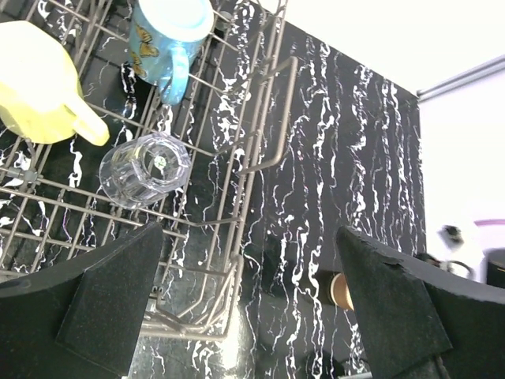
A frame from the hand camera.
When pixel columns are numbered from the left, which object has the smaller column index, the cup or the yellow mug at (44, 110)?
the yellow mug
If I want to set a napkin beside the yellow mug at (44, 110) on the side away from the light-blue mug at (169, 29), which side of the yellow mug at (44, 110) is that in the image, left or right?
left
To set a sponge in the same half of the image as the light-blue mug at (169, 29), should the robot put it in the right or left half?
left
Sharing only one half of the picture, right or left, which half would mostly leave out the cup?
right
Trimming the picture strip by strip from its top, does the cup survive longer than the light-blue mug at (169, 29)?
yes
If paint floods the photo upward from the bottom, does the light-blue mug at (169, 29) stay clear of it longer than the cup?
yes
